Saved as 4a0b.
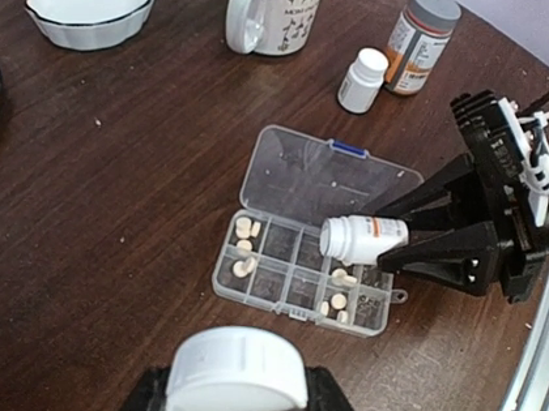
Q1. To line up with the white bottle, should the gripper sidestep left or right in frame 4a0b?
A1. Right

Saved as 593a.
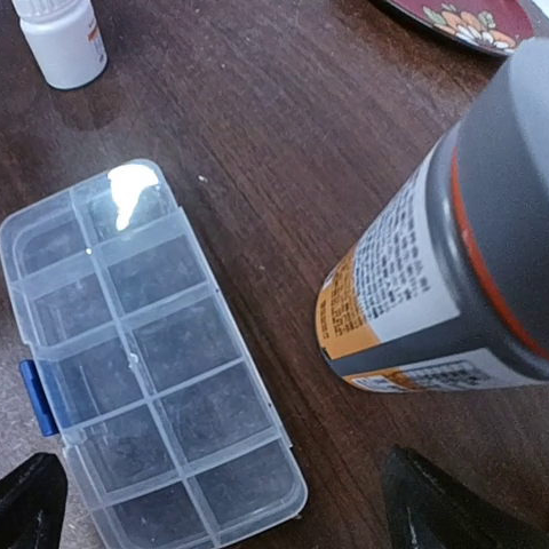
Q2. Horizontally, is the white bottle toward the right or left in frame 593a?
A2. Left

